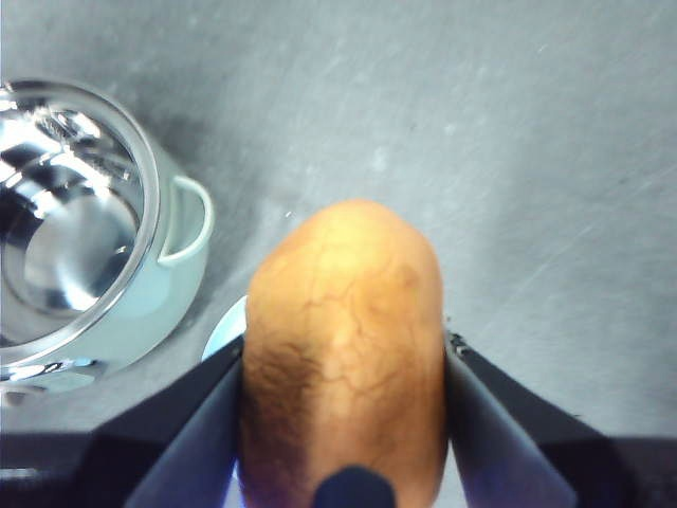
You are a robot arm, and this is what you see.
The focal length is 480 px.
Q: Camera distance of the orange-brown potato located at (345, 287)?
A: 96mm
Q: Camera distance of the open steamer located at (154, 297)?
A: 381mm
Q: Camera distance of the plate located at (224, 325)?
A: 444mm
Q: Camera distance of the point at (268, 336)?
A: 99mm
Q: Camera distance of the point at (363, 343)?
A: 91mm
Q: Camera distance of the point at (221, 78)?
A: 550mm
